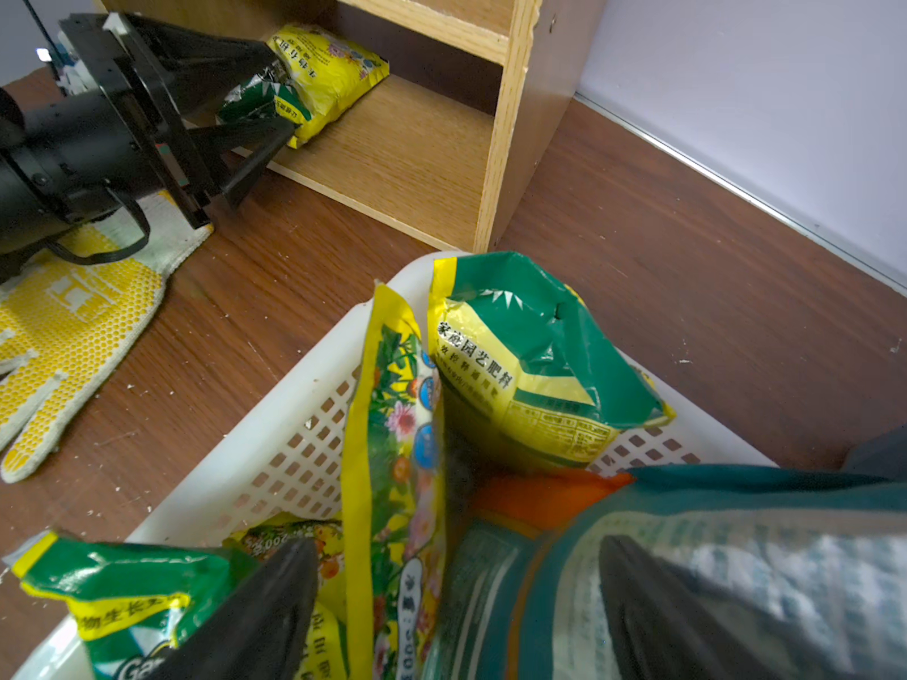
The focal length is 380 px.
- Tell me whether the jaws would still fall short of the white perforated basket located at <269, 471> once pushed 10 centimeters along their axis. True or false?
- False.
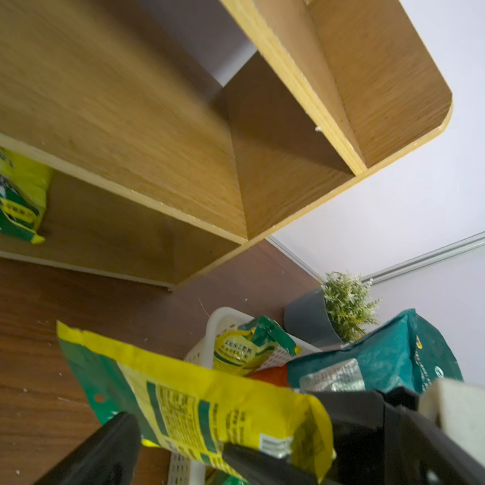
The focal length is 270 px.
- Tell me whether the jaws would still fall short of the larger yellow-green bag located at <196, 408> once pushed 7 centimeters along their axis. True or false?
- False.
